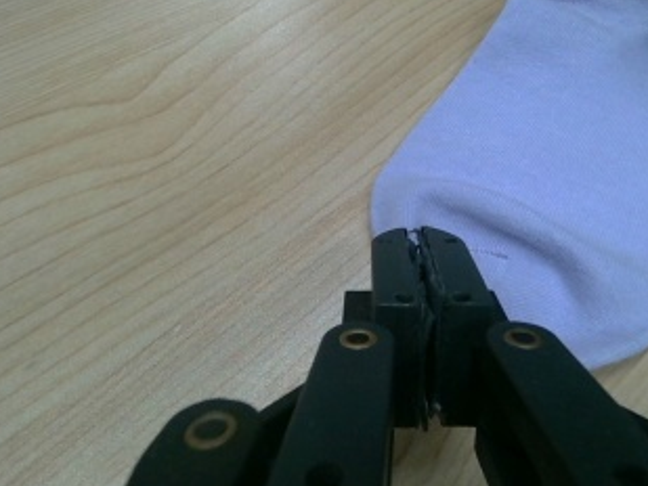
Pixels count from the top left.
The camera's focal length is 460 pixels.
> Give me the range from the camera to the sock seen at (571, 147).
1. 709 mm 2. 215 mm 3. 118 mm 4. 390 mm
3
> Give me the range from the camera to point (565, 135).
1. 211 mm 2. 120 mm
2
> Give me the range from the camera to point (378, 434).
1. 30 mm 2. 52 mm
2
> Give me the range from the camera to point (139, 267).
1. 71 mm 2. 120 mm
2
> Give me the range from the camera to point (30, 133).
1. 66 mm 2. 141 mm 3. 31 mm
2
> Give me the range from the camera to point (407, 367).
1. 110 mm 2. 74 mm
2
